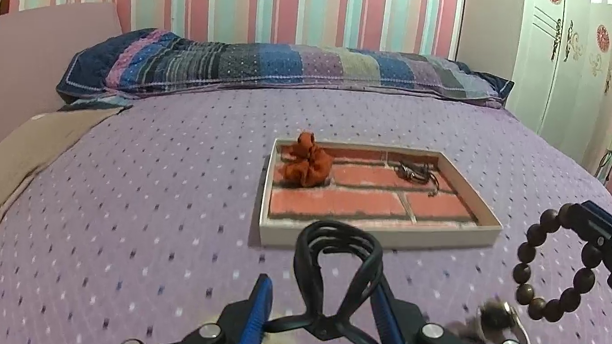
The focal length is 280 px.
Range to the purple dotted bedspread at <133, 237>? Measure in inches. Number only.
11.5
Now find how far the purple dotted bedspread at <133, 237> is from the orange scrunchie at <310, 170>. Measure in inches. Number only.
10.5
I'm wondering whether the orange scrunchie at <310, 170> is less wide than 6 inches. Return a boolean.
True
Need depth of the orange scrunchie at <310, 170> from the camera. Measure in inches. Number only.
16.1
